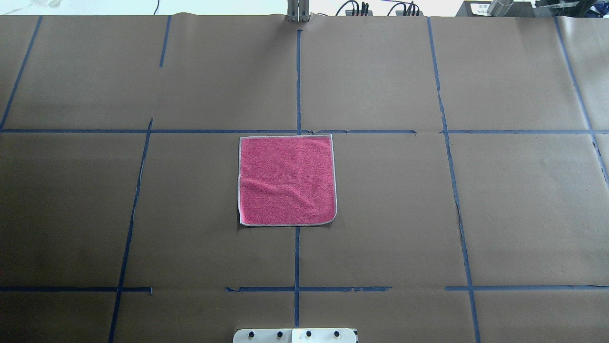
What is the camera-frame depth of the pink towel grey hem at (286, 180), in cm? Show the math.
Edge pixels: (238, 181), (335, 179)
True span ≈ 24.7 cm
Span in the image = √((335 − 238)² + (181 − 179)²) = 97 px
Focal length ≈ 330 px
Distance from the camera = focal length × true span ÷ span in the image = 330 × 24.7 ÷ 97 = 84.0 cm
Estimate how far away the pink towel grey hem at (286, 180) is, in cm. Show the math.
Edge pixels: (286, 135), (287, 226)
True span ≈ 24.0 cm
Span in the image = √((287 − 286)² + (226 − 135)²) = 91 px
Distance from the camera = focal length × true span ÷ span in the image = 330 × 24.0 ÷ 91 = 87.0 cm
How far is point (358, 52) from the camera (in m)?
0.989
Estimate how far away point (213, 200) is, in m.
0.827
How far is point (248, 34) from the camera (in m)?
1.019
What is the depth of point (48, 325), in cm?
72.3
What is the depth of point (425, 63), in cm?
98.2
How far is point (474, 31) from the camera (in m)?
1.024
